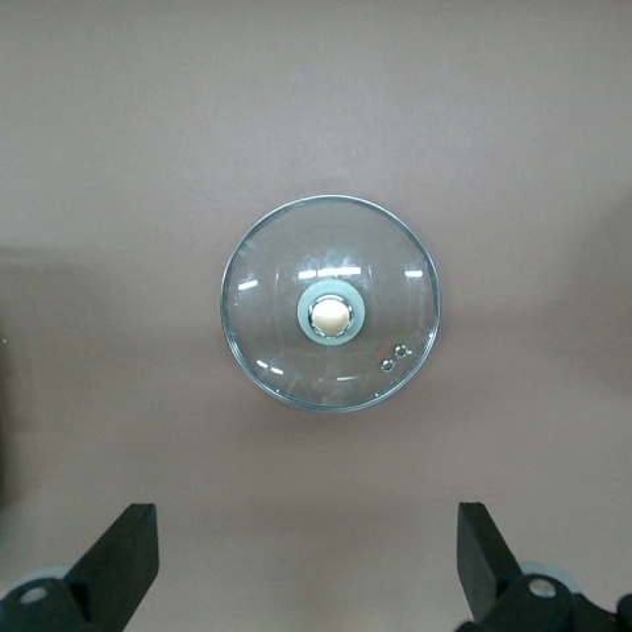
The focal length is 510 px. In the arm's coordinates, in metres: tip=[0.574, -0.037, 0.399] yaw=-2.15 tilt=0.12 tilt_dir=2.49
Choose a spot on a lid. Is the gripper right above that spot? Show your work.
Lid: pixel (329, 308)
Spot straight below the gripper: (333, 306)
Offset right in the image ≈ -0.004 m
Offset up in the image ≈ -0.003 m
Image right, in the arm's axes = (cos(yaw), sin(yaw)) = (cos(-2.15), sin(-2.15)) = (-0.547, -0.837)
Image up, in the arm's axes = (-sin(yaw), cos(yaw)) = (0.837, -0.547)
Move = offset right × image right + offset up × image up = -0.004 × (-0.547, -0.837) + (-0.003) × (0.837, -0.547) = (0.000, 0.005) m
New position = tip + move = (0.574, -0.037) + (0.000, 0.005) = (0.574, -0.032) m
Length of the move = √(0.000² + 0.005²) = 0.005 m
Lined up (within 0.02 m)? 0.005 < 0.02, so yes
